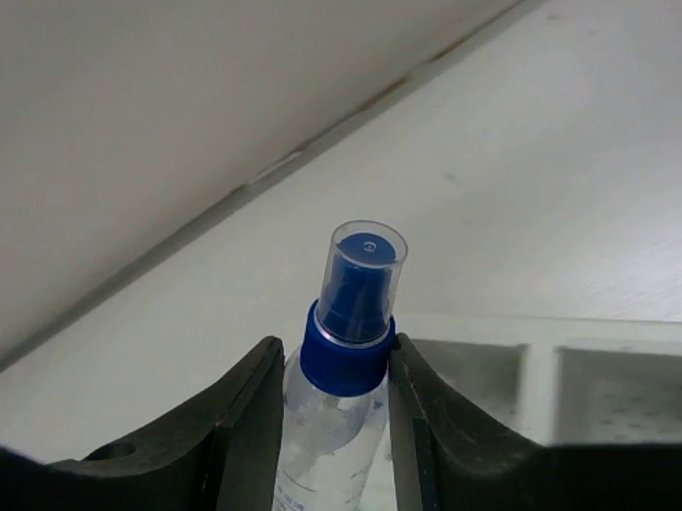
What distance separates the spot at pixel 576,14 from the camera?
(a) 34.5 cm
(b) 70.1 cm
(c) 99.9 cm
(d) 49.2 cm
d
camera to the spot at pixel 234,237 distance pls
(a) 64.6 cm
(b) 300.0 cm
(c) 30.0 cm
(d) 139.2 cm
a
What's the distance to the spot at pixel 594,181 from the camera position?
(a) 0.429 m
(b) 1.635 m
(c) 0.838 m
a
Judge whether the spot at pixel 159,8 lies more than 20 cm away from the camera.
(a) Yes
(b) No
a
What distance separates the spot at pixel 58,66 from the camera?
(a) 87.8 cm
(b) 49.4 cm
b
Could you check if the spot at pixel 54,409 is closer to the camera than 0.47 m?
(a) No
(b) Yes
a
